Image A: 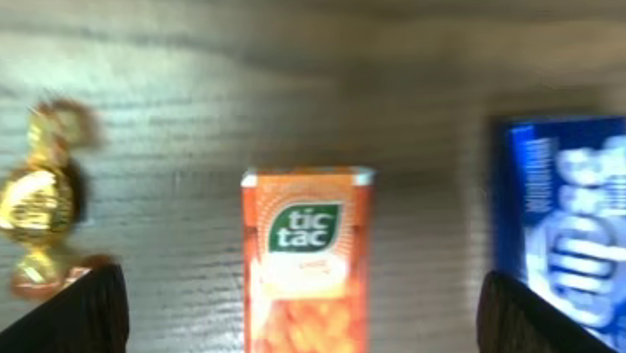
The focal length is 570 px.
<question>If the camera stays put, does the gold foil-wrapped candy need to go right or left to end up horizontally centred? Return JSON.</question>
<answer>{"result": "right"}</answer>
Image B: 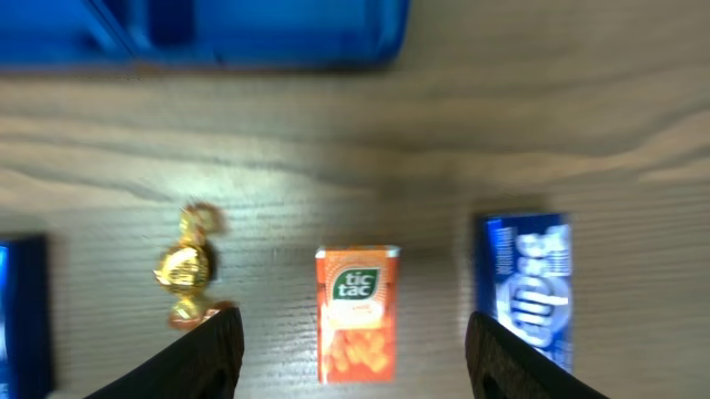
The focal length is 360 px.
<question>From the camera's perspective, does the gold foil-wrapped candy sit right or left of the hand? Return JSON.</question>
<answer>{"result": "left"}</answer>
